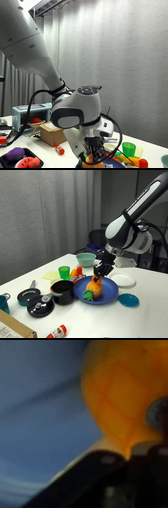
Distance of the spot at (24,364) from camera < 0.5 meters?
Yes
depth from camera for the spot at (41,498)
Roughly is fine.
Roughly 0.11 meters from the viewpoint.
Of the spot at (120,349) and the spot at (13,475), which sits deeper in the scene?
the spot at (13,475)
